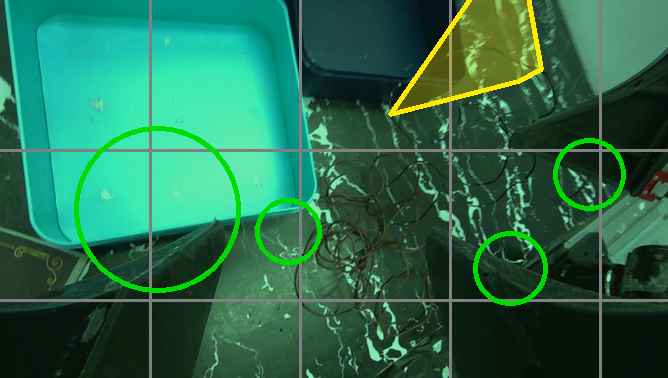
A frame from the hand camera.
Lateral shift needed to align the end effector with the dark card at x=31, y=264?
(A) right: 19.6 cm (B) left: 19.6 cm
(B)

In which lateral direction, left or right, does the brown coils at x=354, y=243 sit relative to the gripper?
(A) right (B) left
(A)

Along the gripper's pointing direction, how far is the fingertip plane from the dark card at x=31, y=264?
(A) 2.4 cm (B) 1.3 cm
(A)

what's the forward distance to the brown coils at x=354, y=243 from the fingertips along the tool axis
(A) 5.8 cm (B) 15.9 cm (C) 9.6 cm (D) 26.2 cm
(C)

